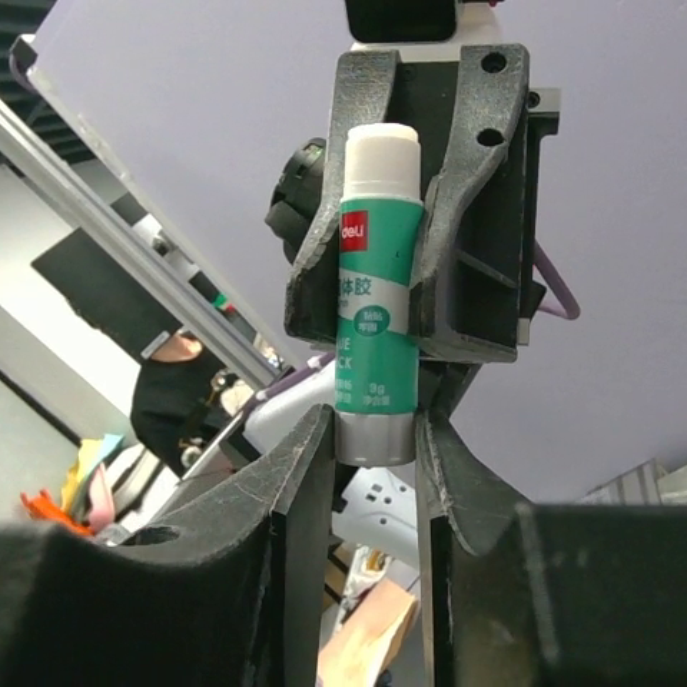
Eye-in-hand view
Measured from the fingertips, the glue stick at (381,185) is 54 mm away.
